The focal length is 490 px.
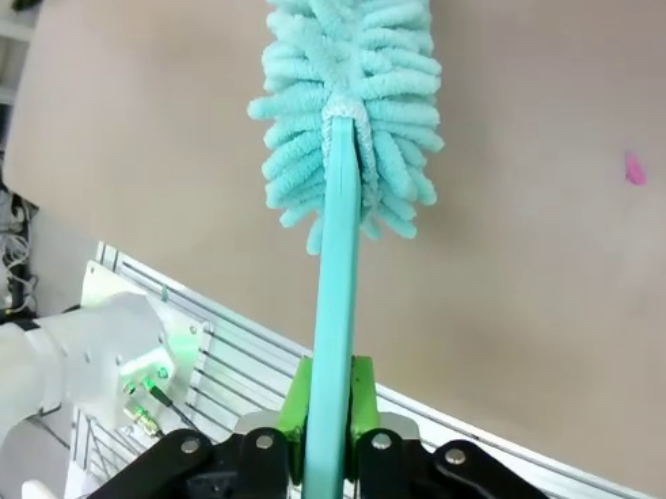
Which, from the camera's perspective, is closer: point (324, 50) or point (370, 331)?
point (324, 50)

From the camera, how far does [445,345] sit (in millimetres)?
363

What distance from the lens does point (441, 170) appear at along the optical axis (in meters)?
0.352

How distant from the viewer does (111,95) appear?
511 millimetres

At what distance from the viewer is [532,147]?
12.60 inches

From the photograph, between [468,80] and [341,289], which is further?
[468,80]

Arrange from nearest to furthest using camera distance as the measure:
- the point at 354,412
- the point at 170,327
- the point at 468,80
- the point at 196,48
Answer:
the point at 354,412 → the point at 468,80 → the point at 196,48 → the point at 170,327

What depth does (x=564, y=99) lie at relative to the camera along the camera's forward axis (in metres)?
0.305

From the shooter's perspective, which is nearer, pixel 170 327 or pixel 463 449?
pixel 463 449

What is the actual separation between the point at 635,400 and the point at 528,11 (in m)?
0.284

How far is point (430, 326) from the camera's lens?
0.368 meters

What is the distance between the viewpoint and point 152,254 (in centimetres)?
50.0

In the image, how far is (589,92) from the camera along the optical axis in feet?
0.970

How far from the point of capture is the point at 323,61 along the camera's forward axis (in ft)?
0.510

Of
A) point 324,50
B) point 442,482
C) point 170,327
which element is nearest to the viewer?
point 442,482

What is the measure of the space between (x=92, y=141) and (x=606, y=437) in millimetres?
601

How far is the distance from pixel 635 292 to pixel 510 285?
9.1 centimetres

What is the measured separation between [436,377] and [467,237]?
109 mm

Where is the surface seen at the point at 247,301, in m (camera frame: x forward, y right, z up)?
(0.444, -0.077, -0.048)

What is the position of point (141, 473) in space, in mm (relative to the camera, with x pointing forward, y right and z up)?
(85, -36, -44)

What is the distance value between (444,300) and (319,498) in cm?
27.5

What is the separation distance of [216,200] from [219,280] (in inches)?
2.98

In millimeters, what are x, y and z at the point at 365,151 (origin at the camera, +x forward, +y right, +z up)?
(151, 10, 30)
